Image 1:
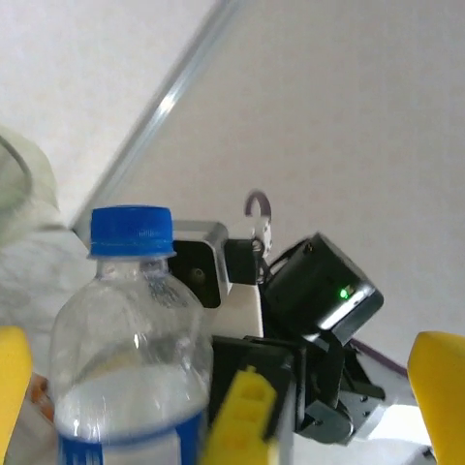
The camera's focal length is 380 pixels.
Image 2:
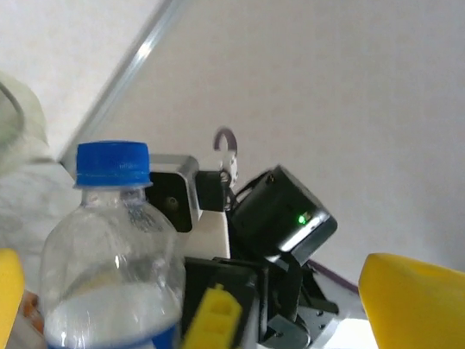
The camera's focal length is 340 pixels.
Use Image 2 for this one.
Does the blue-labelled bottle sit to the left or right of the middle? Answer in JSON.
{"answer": "left"}
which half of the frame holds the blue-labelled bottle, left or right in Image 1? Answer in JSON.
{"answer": "left"}
